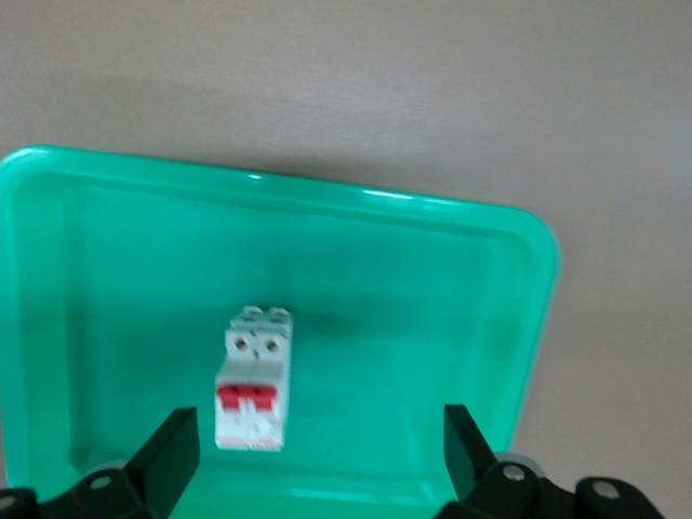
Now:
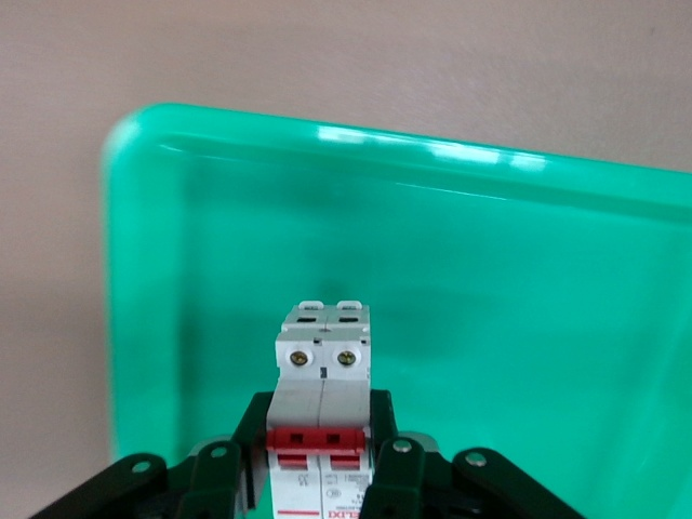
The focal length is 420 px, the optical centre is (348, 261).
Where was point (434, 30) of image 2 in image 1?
[273, 86]
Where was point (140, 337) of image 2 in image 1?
[31, 346]
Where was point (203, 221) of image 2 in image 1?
[89, 242]
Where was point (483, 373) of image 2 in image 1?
[339, 362]
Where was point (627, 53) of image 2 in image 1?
[423, 107]
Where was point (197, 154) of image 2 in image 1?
[80, 185]
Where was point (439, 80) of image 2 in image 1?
[281, 125]
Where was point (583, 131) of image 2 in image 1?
[397, 165]
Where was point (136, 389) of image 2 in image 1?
[29, 393]
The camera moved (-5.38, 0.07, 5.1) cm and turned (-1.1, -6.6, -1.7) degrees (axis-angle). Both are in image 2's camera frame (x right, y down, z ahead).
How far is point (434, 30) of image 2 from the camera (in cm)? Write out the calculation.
In image 1: (273, 86)
Lens distortion: small
With the camera's turn undone = (273, 86) rotated by (1.1, 6.6, 1.7) degrees = (327, 77)
Shift in x = 327 − 434 = -107 px
Pixels from centre = 327 − 348 = -21 px
Depth = (focal length × move right − pixels from centre × move ahead) ÷ shift = (420 × (-5.38) − (-21) × 5.1) ÷ (-107) = (-2259.6 − (-107.1)) ÷ (-107) = -2152.5 ÷ (-107) = 20.1 cm
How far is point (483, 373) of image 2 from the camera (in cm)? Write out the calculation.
In image 1: (339, 362)
Lens distortion: small
With the camera's turn undone = (339, 362) rotated by (1.1, 6.6, 1.7) degrees = (385, 354)
Shift in x = 385 − 483 = -98 px
Pixels from centre = 385 − 348 = 37 px
Depth = (focal length × move right − pixels from centre × move ahead) ÷ shift = (420 × (-5.38) − 37 × 5.1) ÷ (-98) = (-2259.6 − 188.7) ÷ (-98) = -2448.3 ÷ (-98) = 25.0 cm
